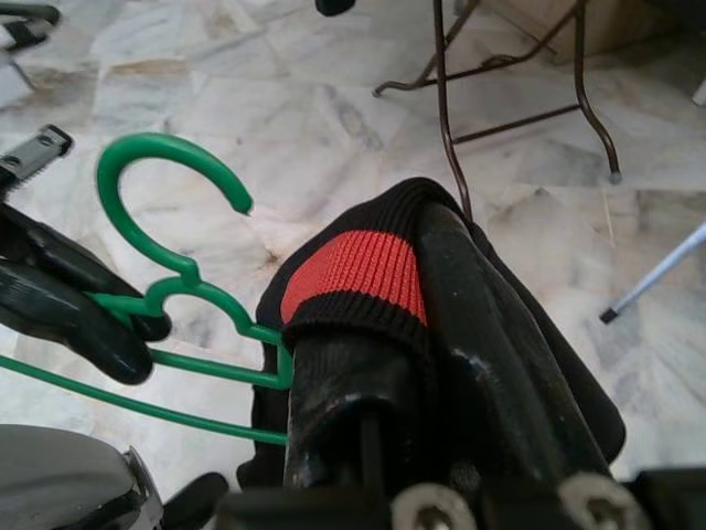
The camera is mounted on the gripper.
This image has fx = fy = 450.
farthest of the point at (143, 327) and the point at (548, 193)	The point at (548, 193)
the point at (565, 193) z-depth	112.6 cm
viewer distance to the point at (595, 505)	6.2 cm
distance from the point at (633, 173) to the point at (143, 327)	130.3 cm
